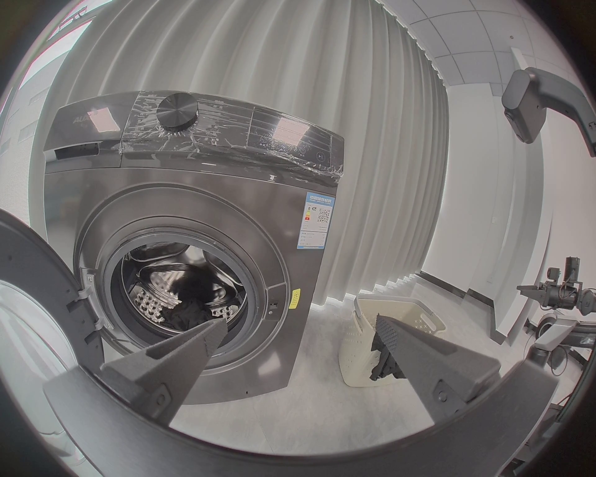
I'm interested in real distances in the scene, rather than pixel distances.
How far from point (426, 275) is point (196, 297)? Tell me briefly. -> 259.6 cm
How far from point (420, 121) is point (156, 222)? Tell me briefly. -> 185.1 cm
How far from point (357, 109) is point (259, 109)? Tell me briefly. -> 85.8 cm
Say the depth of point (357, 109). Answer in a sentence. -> Its depth is about 73.9 cm.
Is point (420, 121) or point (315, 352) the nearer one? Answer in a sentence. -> Point (315, 352) is in front.
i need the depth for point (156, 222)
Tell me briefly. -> 19.9 cm.
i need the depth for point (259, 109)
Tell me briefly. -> 20.9 cm or so.
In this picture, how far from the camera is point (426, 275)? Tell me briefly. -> Roughly 186.3 cm from the viewpoint.
